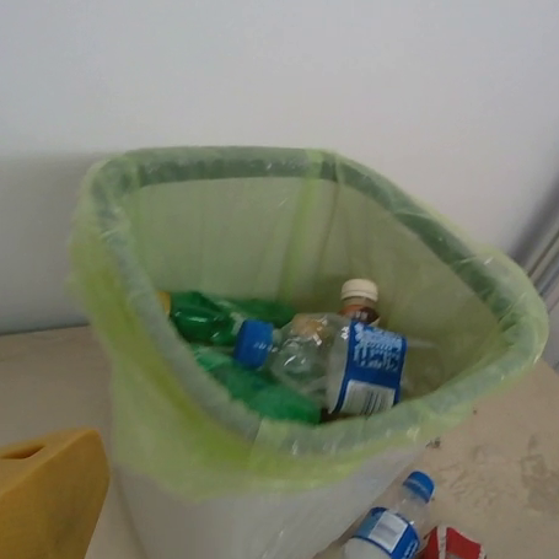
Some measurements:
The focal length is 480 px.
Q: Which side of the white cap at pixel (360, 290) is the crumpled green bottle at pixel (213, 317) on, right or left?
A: left
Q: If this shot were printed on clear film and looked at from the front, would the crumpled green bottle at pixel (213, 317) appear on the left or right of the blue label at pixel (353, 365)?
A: left
